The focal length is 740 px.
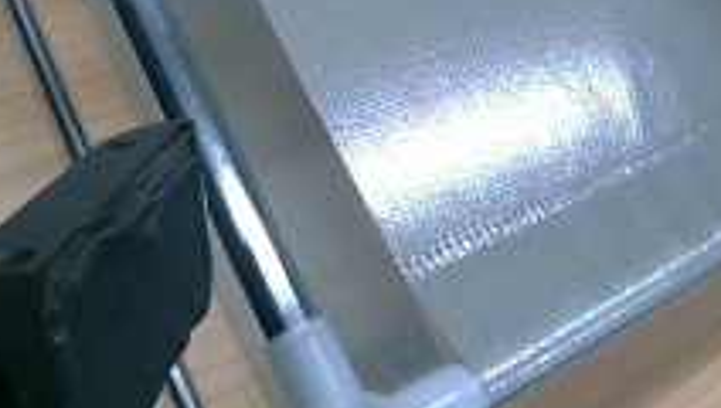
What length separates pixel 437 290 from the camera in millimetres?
131

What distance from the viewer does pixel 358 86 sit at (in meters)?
0.145

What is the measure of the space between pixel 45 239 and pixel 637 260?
107 millimetres

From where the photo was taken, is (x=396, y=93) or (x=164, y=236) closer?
(x=164, y=236)

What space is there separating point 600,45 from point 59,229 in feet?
0.415

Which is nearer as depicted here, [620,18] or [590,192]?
[590,192]

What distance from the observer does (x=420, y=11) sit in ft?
0.507

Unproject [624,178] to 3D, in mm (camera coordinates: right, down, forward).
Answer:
(55, -5, 149)

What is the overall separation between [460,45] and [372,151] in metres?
0.033

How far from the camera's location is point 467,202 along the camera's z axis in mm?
139

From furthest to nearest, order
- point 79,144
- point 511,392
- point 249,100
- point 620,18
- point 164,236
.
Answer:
1. point 249,100
2. point 79,144
3. point 620,18
4. point 511,392
5. point 164,236

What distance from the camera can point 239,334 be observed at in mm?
312

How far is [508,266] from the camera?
0.135 metres

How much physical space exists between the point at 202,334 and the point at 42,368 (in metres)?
0.242

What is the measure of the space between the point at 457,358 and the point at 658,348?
10.64 inches

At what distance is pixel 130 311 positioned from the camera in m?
0.084

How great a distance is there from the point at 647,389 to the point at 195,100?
0.295m

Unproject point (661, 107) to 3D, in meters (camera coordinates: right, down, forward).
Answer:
(0.068, -0.022, 0.159)

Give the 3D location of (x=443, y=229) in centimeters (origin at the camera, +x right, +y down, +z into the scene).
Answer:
(1.6, 0.5, 13.6)

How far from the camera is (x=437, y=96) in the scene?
14.7cm

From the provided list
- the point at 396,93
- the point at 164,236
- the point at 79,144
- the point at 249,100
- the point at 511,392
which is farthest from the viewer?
the point at 249,100

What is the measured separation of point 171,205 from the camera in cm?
9.2

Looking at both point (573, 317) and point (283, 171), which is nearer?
point (573, 317)
